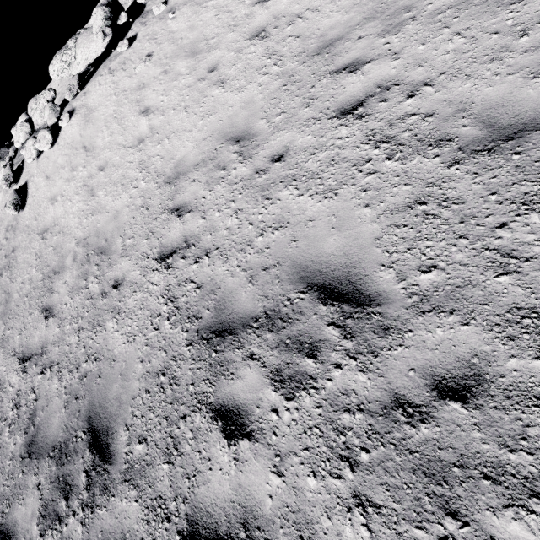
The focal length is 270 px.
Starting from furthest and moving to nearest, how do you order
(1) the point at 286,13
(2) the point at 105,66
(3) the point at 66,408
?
(2) the point at 105,66 > (1) the point at 286,13 > (3) the point at 66,408

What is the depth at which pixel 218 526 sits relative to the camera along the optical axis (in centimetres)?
265

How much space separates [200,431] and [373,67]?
5.95 metres

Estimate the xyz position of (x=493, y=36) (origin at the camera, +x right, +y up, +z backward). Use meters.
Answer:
(2.92, 3.06, -3.54)

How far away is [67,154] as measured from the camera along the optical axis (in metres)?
8.91

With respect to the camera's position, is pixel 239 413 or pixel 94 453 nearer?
pixel 239 413

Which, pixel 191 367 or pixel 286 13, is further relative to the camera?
pixel 286 13

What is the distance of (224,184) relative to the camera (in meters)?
5.27

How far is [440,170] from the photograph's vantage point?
3.15 metres

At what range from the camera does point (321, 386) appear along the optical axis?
2770 millimetres

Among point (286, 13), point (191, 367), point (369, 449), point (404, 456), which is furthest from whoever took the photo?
point (286, 13)

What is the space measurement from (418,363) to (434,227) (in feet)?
4.75

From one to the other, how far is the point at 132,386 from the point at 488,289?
473cm

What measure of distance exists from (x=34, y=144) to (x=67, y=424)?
10041 millimetres

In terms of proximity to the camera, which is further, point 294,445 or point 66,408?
point 66,408

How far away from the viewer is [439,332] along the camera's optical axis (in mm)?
2455

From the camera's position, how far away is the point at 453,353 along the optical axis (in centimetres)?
233

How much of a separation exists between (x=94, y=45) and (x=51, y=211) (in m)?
6.31

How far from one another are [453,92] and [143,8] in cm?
1238

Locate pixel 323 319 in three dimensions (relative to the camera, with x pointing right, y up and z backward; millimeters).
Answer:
(615, -566, -3098)

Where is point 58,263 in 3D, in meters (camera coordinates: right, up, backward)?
(-5.61, 0.17, -7.16)

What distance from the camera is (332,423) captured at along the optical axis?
256 cm

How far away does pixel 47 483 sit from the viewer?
4113 millimetres
